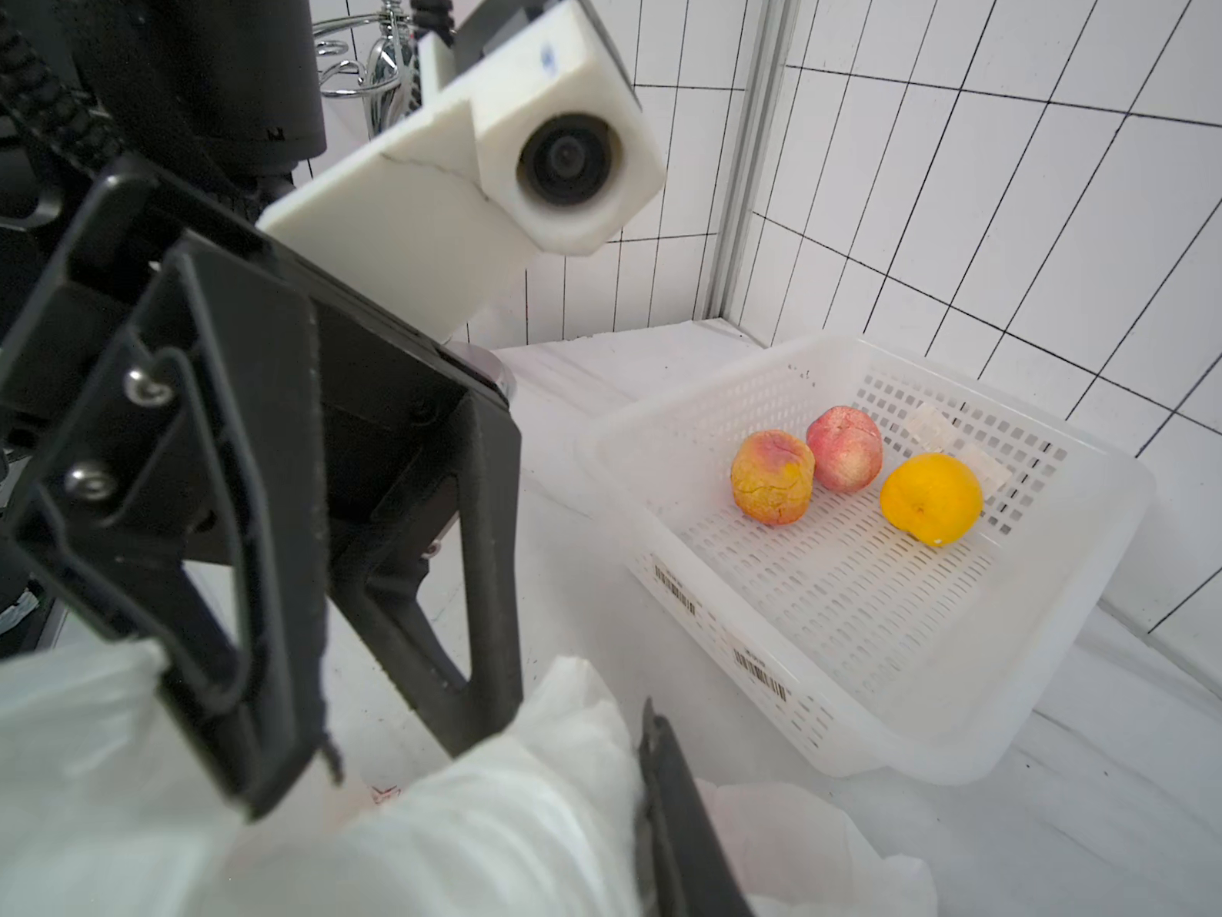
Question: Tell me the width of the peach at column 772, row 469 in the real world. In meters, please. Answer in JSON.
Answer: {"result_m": 0.07}

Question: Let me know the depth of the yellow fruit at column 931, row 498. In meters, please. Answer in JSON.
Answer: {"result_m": 0.42}

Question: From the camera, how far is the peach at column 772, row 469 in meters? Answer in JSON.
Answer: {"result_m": 0.42}

